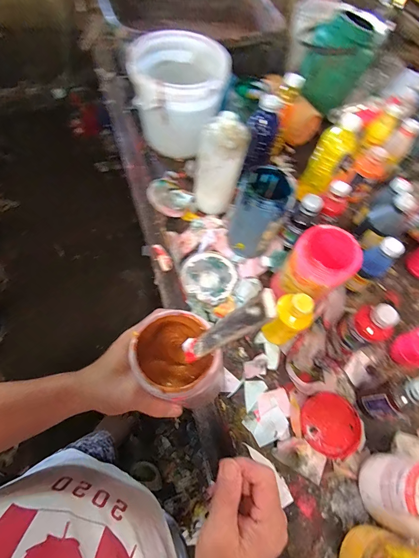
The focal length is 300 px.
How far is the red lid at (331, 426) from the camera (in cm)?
49.9
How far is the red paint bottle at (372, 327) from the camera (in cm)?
50.8
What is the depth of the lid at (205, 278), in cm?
59.8
